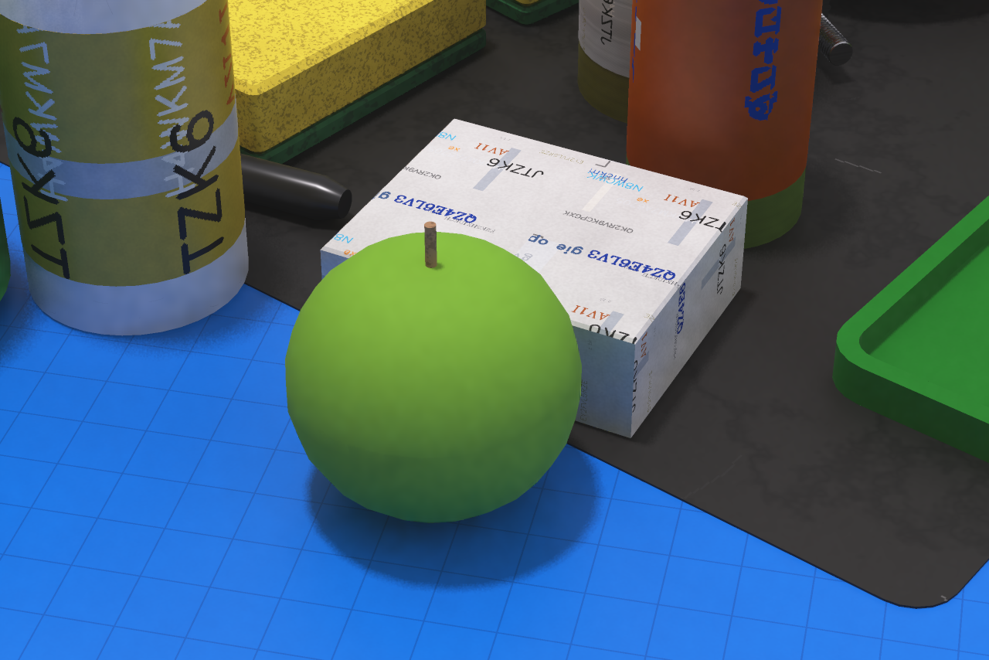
Seen from the camera, the plug located at <293, 189> lies at a depth of 58.2 centimeters.
The camera depth at the point at <0, 124> is 62.8 centimeters.
In camera coordinates, the point at <399, 185> has a depth of 54.9 centimeters.
The estimated depth of the point at <91, 634> from the camera is 46.3 centimeters.
The estimated depth of the point at <393, 9> from the camera is 62.4 centimeters.
